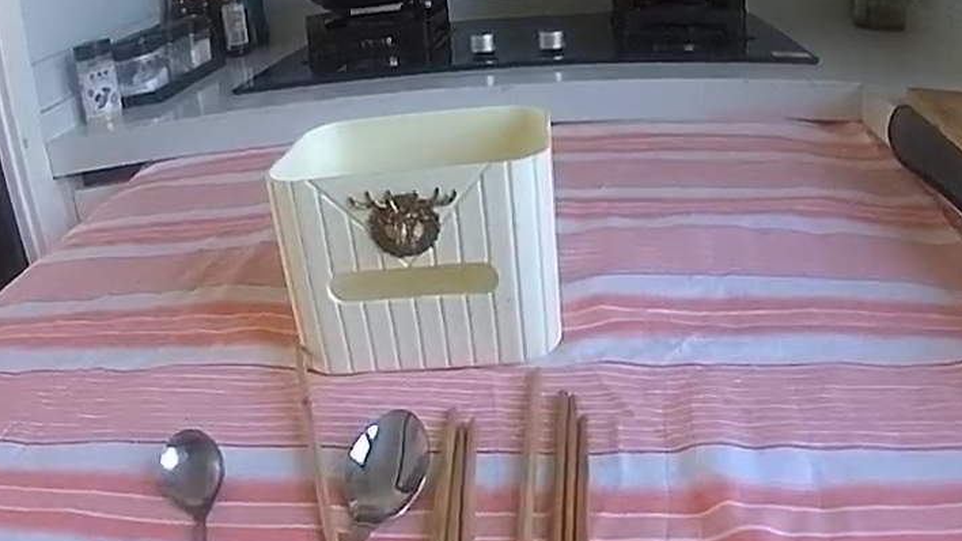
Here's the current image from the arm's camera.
Operator: Which way, right or left, should you tell someone standing in front of the camera and facing it to turn so the stove @ column 644, row 27 is straight ahead?
Robot: left
Operator: If you push the stove @ column 644, row 27 toward the centre of the photo, on which side of it are you, left or right?
Robot: right
